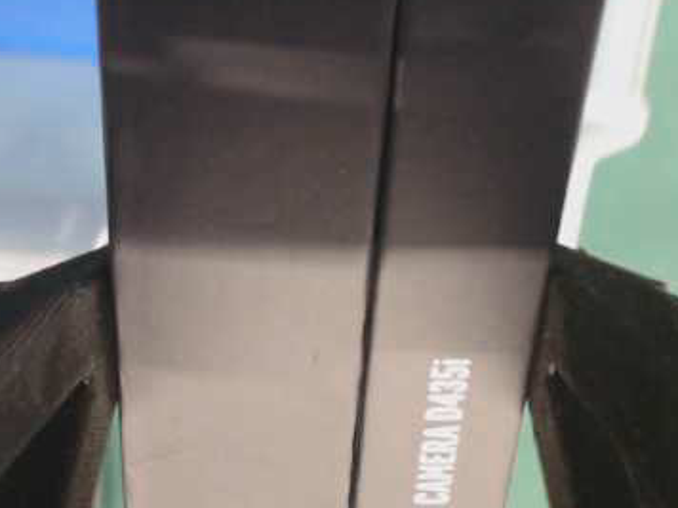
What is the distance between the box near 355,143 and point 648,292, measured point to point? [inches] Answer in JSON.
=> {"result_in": 1.3}
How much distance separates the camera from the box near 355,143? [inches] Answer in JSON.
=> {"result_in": 4.8}
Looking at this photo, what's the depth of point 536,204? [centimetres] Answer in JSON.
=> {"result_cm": 12.9}
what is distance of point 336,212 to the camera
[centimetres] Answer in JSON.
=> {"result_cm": 12.9}
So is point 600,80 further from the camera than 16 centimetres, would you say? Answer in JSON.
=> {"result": true}
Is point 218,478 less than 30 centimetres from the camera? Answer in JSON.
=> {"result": true}
